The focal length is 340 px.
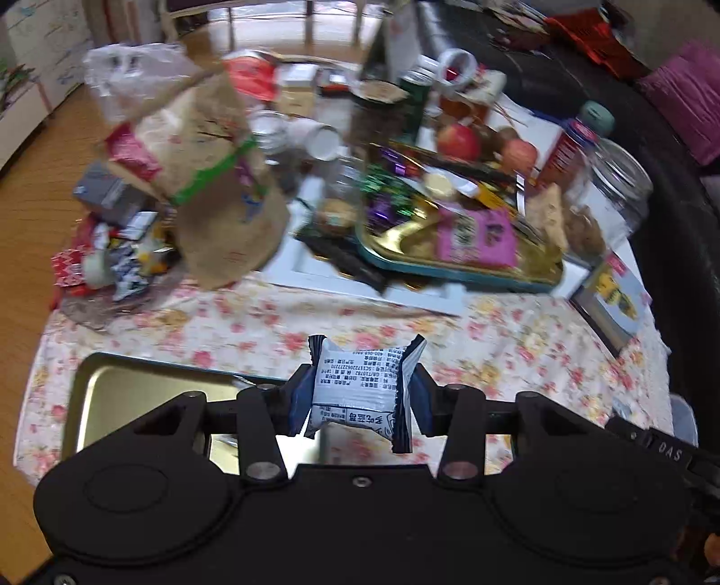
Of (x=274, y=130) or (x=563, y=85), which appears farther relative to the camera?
(x=563, y=85)

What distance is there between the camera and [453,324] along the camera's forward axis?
396 mm

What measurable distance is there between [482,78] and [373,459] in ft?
2.454

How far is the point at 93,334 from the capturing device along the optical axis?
326 mm

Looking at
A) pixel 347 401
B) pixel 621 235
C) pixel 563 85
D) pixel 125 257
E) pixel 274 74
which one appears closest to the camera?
pixel 347 401

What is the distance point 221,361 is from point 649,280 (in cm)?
99.8

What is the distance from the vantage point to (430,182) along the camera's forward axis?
40.6 centimetres

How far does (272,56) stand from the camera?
22.92 inches

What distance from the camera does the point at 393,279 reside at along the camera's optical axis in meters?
0.411

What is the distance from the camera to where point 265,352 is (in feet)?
1.192

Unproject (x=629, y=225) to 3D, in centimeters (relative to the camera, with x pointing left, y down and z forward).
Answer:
(-40.3, -10.3, 38.2)

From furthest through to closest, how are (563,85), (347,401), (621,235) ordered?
(563,85)
(621,235)
(347,401)

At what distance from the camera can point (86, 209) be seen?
1.295ft

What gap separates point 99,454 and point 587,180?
53.5 centimetres

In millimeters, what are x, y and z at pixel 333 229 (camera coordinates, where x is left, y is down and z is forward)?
(37, -77, 403)

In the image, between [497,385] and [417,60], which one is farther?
[417,60]

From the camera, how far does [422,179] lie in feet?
1.354

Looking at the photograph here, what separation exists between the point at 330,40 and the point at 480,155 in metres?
1.950

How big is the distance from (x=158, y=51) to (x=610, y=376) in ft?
2.391

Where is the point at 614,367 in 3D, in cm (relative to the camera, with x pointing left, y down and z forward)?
(-37.6, 11.1, 39.2)

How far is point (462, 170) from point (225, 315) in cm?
36.1

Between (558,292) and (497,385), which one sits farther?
(558,292)

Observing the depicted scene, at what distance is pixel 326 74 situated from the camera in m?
0.594
